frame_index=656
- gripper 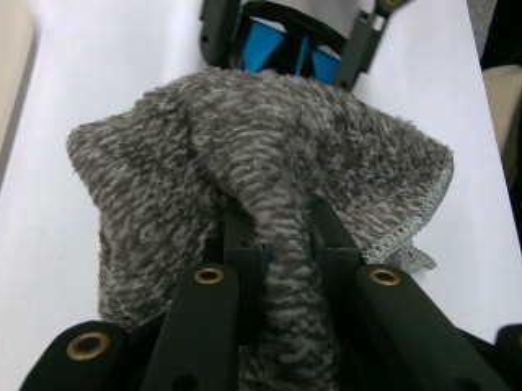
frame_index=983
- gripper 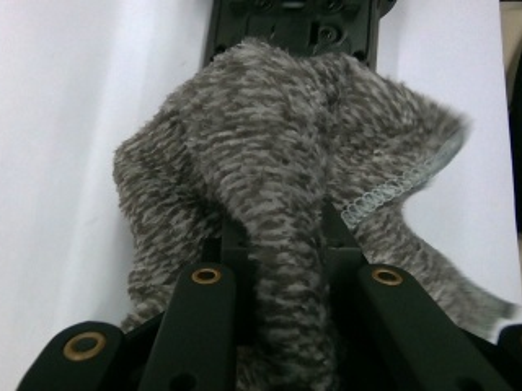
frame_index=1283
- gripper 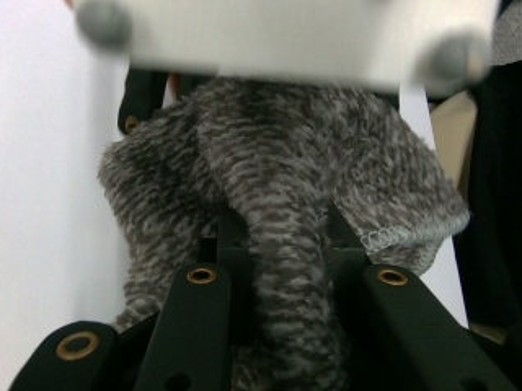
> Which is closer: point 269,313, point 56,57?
It's point 269,313.
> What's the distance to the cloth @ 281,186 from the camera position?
The camera is 8.1 cm from the cloth @ 281,186.
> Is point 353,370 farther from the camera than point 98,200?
no
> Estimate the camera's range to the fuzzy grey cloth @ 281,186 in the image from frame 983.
7.7 cm or so.
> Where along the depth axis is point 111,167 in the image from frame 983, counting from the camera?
16.1 cm.
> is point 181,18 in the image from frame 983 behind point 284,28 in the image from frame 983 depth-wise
yes
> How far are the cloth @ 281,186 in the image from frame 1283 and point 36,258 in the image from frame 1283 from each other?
That's roughly 15.8 cm.
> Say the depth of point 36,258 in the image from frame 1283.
I'd say 17.7 cm.
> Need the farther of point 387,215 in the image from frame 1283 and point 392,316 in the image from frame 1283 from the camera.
Point 387,215 in the image from frame 1283, by depth.
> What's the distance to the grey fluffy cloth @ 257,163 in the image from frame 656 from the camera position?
8.3 cm.
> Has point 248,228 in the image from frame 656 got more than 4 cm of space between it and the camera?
yes
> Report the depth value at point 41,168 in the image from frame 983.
Point 41,168 in the image from frame 983 sits about 16.0 cm away.
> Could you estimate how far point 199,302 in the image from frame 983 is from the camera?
Maybe 6.3 cm.
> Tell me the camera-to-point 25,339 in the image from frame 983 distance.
Roughly 14.5 cm.
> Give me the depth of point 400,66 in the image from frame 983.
Around 17.4 cm.
